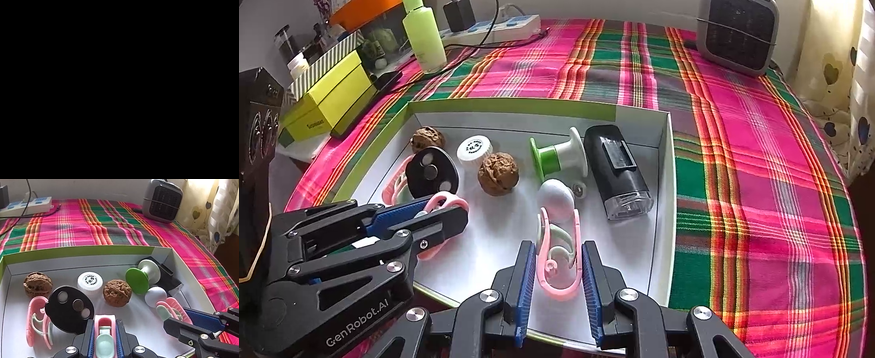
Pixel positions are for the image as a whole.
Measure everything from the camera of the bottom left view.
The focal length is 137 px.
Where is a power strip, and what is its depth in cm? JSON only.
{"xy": [22, 205], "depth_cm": 25.9}
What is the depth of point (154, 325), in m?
0.142
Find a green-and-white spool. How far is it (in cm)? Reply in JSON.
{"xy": [140, 278], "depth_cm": 14.8}
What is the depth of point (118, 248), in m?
0.167
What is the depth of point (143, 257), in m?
0.188
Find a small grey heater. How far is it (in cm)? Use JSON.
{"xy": [163, 200], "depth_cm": 30.0}
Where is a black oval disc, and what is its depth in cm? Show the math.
Position in the image: (69, 308)
Endpoints: (58, 328), (80, 291)
Apparent size = √((80 - 58)² + (328 - 291)²) = 43 px
True size ≈ 3.9 cm
Depth = focal length × true size / apparent size = 137 × 3.9 / 43 = 12.4 cm
